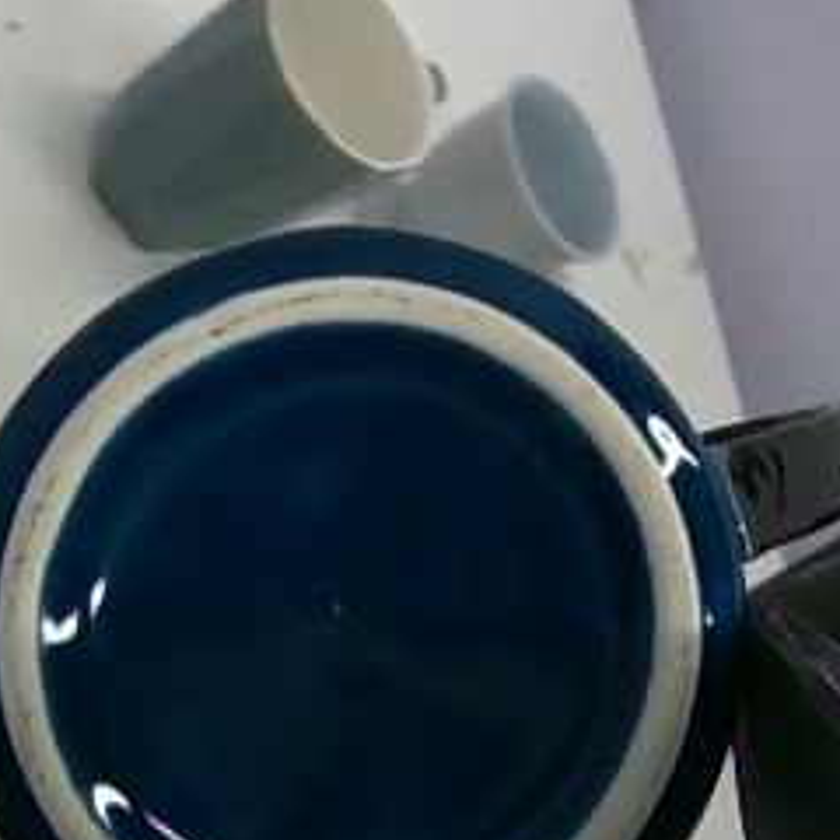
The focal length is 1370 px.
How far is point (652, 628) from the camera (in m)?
0.13
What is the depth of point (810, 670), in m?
0.10
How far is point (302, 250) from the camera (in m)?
0.13
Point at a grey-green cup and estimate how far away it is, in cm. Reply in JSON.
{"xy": [292, 103], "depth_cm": 43.6}
